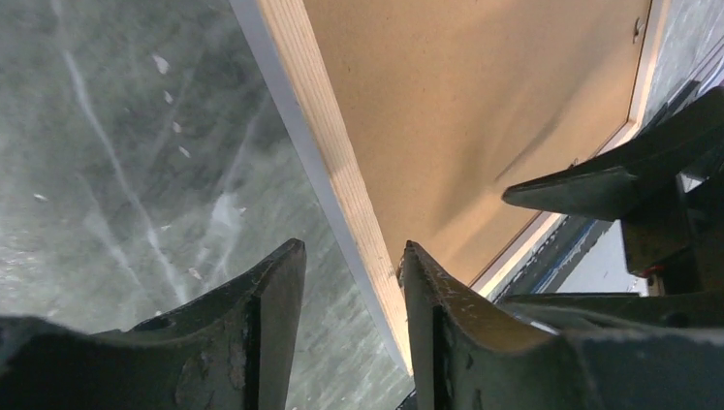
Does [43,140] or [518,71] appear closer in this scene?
[43,140]

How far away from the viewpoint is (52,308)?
0.460ft

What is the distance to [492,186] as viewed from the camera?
0.923 ft

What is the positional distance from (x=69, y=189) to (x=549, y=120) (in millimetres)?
283

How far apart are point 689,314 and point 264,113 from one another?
0.629ft

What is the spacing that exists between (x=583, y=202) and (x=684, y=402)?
9.65 inches

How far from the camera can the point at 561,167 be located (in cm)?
34.4

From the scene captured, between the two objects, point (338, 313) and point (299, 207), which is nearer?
point (299, 207)

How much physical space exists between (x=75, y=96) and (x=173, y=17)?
0.120 feet

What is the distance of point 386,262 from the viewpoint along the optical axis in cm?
22.0

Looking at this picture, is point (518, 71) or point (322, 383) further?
point (322, 383)

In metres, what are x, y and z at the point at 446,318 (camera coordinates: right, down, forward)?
(0.016, 0.022, 0.080)

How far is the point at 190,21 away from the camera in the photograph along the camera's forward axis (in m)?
0.131

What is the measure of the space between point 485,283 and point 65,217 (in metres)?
0.278

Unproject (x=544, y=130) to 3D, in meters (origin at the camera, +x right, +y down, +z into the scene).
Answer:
(0.131, -0.054, 0.296)

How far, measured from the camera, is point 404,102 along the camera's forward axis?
0.193 metres

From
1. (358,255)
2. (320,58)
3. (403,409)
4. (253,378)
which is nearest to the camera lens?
(253,378)

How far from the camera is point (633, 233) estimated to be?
24.8cm

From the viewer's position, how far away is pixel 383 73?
0.177 metres

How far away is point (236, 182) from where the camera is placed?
0.165 meters

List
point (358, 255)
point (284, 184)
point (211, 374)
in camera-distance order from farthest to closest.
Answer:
point (358, 255) → point (284, 184) → point (211, 374)

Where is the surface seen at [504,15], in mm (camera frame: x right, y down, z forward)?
(74, -98, 213)

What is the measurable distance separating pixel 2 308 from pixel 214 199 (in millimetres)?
72
